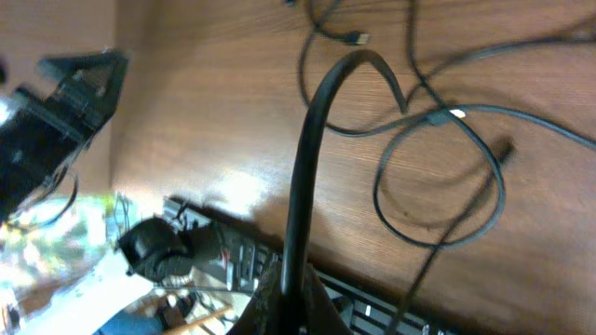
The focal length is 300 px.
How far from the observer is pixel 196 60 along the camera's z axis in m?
0.59

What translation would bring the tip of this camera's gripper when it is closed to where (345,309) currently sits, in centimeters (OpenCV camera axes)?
(6.1, 13.7, 26.9)

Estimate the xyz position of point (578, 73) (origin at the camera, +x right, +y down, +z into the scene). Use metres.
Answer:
(0.232, -0.077, 0.246)

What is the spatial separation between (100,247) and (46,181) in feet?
7.68

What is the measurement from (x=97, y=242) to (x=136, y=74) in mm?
1932

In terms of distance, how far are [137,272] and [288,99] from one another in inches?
12.32

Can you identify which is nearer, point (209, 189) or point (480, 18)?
point (480, 18)

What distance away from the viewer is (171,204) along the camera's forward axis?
0.63 metres

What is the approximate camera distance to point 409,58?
1.089 ft

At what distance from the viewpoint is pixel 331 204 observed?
40.3cm

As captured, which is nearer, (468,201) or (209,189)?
(468,201)

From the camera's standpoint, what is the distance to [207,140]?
0.57 m

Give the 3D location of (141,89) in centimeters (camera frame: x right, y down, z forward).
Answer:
(-37.9, -19.0, 74.0)

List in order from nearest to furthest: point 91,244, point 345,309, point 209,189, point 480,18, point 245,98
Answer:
point 480,18, point 345,309, point 245,98, point 209,189, point 91,244

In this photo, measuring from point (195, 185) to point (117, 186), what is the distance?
15.52 inches

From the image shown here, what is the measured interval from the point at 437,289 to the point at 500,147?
0.16m

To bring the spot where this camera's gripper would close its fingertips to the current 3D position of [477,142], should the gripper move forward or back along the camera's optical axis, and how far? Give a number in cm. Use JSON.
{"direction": "forward", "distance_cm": 19.7}

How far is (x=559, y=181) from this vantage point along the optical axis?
0.26m

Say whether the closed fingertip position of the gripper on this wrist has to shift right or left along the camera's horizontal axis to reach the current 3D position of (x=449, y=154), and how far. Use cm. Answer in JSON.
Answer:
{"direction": "right", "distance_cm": 15.9}

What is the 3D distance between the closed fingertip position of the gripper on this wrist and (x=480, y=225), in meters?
0.27

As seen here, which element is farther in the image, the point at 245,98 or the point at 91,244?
the point at 91,244

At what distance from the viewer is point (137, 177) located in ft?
2.52

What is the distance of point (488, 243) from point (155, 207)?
668 mm

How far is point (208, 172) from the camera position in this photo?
575 millimetres

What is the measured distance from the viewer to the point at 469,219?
0.983 ft

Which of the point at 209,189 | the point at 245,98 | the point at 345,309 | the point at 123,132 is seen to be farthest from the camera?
the point at 123,132

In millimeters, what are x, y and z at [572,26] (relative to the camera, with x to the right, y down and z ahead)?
(228, -116, 248)
